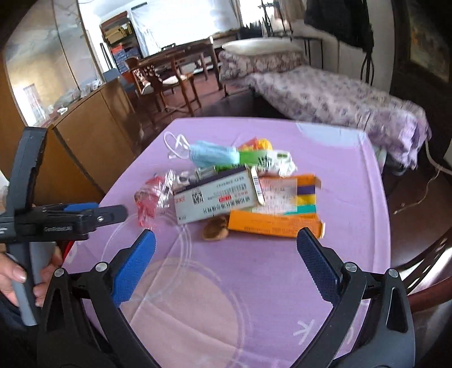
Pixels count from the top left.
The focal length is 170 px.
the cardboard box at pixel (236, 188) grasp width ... 44 mm.
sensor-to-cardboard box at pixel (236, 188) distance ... 188 mm.
